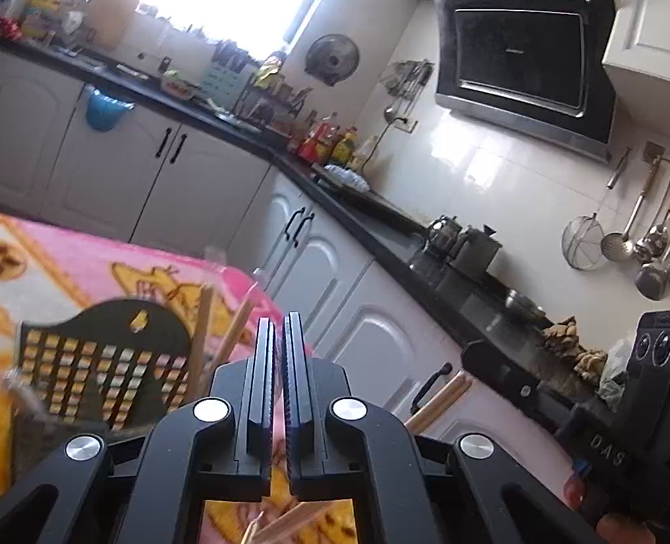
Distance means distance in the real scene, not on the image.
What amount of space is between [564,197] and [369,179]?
104.3 cm

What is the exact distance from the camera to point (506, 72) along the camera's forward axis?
1.274 metres

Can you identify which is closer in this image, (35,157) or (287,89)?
(35,157)

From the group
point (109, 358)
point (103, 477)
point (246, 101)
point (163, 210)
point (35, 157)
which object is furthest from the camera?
point (246, 101)

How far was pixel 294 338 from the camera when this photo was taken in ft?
0.352

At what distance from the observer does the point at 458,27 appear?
1406 mm

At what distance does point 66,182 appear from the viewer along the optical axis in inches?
50.19

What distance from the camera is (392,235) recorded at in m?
1.191

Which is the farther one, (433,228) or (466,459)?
(433,228)

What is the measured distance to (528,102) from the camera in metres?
1.232

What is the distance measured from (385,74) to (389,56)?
130 millimetres

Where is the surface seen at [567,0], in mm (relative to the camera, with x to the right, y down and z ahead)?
(765, -790, 893)

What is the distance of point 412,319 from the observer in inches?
33.36

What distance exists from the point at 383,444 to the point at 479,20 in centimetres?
165.5

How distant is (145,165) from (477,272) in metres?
1.259

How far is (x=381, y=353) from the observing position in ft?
2.904

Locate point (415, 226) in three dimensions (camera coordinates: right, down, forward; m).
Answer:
(0.300, -0.163, 1.487)
